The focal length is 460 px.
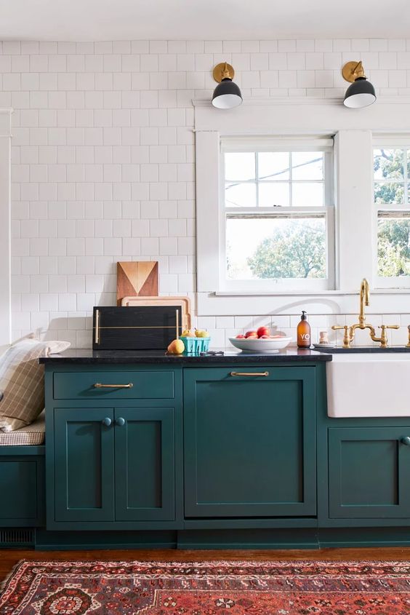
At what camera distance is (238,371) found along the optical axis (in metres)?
2.37

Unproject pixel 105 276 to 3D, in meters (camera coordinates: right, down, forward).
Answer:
(-0.68, -0.21, 3.11)

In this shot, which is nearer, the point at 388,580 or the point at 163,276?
the point at 388,580

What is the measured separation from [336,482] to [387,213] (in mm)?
1902

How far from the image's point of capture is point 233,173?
3.26 meters

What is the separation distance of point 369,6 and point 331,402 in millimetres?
2427

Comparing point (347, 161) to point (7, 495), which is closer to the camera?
point (7, 495)

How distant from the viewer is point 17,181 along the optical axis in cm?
310

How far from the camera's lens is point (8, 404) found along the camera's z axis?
2443mm

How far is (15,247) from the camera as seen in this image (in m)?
3.10

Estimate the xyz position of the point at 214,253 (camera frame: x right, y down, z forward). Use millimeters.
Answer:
(66, -364, 3100)

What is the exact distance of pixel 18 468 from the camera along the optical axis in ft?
7.79

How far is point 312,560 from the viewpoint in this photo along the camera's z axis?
2271mm

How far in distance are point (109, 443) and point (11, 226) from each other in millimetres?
1670

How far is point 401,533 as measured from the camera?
243cm

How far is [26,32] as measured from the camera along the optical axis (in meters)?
3.03

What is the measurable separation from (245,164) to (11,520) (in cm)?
264

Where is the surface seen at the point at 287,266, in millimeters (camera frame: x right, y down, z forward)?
(585, -289, 3248)

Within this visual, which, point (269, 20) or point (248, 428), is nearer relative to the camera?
point (248, 428)

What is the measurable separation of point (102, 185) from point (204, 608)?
2.50 metres

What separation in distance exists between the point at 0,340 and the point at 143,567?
1714 millimetres
